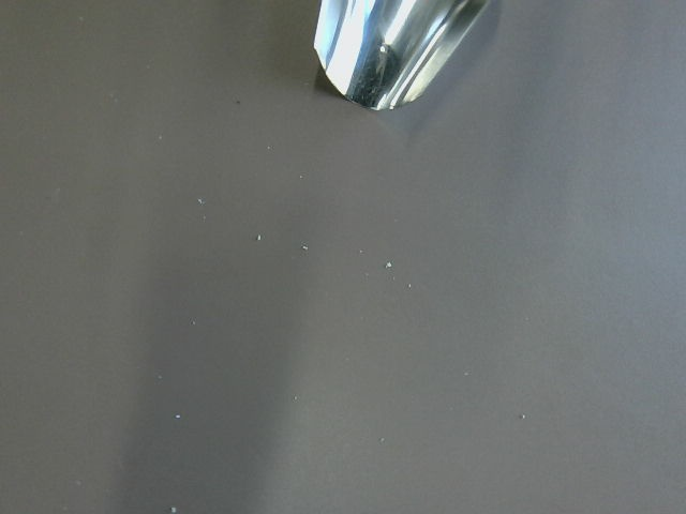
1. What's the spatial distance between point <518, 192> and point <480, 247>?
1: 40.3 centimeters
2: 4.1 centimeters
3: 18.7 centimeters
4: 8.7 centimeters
2
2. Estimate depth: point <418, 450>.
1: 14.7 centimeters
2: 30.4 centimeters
2
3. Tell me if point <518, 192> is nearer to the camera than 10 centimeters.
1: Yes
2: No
2
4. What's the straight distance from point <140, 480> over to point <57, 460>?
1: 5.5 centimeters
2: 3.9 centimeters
1
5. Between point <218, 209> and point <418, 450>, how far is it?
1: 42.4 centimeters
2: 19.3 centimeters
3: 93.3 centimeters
2
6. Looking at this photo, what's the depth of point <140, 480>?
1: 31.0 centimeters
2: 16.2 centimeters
1
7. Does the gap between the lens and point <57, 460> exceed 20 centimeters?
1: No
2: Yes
2
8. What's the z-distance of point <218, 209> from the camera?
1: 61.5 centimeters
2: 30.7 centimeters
2
